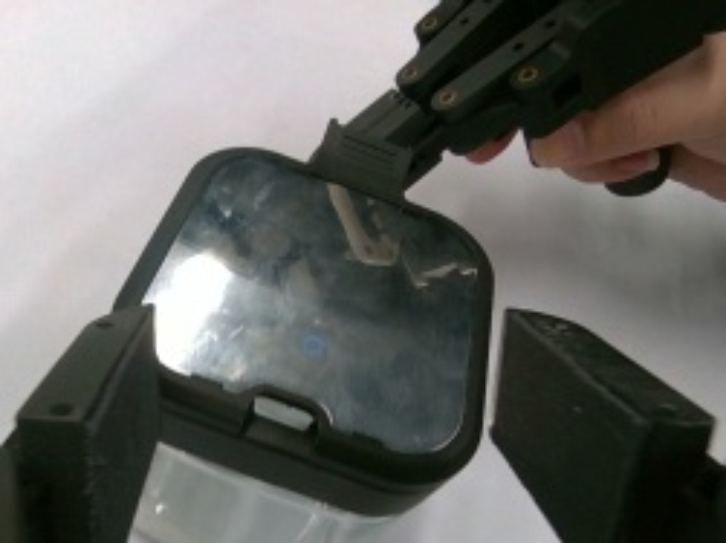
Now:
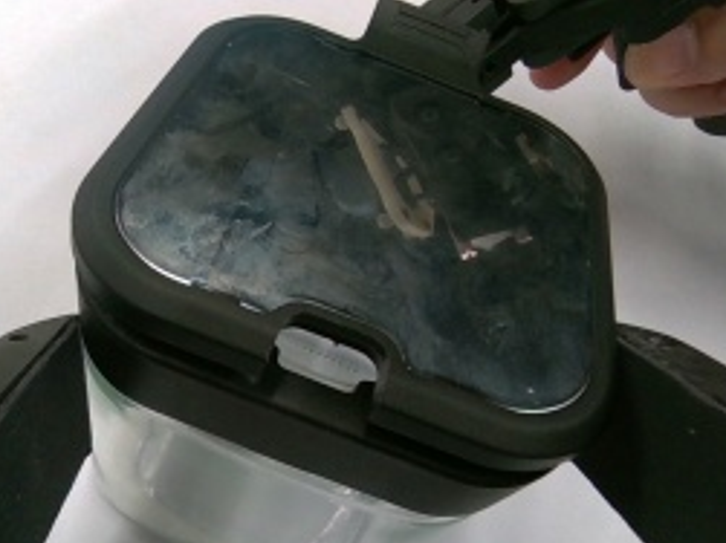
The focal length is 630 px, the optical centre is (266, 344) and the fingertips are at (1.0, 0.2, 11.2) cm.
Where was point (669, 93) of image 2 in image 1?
[573, 168]
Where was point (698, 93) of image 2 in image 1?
[597, 168]
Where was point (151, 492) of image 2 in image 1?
[158, 509]
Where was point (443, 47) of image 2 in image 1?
[377, 164]
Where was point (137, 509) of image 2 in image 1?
[147, 523]
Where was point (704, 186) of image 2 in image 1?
[625, 233]
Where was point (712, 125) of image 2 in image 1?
[616, 189]
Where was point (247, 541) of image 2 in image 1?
out of view
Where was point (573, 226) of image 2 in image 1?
[462, 311]
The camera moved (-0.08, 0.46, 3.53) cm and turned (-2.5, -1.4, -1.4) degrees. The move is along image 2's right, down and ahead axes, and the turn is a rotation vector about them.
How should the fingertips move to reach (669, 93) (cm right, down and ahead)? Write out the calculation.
Same point in image 1: (573, 168)
Lens distortion: small
Corrected for the turn = (573, 168) rotated by (2.5, 1.4, 1.4) degrees = (601, 144)
Disparity in x = 601 - 669 = -68 px
Pixels from centre = 601 - 266 = 335 px
Depth = (focal length * move right - pixels from centre * move ahead) / disparity = (630 * (-0.08) - 335 * 3.53) / (-68) = (-50.4 - 1182.55) / (-68) = -1232.95 / (-68) = 18.1 cm
Right of the camera ≈ 11.7 cm
Down from the camera ≈ -7.3 cm
Offset = (right, down, depth) - fingertips = (11.7, -7.3, 18.1) - (1.0, 0.2, 11.2) = (10.7, -7.5, 6.9) cm
If I closed now, would that point be between the fingertips? no
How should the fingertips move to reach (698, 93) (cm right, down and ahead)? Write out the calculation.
Same point in image 1: (597, 168)
Lens distortion: small
Corrected for the turn = (597, 168) rotated by (2.5, 1.4, 1.4) degrees = (626, 144)
Disparity in x = 626 - 698 = -72 px
Pixels from centre = 626 - 266 = 360 px
Depth = (focal length * move right - pixels from centre * move ahead) / disparity = (630 * (-0.08) - 360 * 3.53) / (-72) = (-50.4 - 1270.8) / (-72) = -1321.2 / (-72) = 18.4 cm
Right of the camera ≈ 12.8 cm
Down from the camera ≈ -7.4 cm
Offset = (right, down, depth) - fingertips = (12.8, -7.4, 18.4) - (1.0, 0.2, 11.2) = (11.8, -7.6, 7.2) cm
If I closed now, would that point be between the fingertips? no
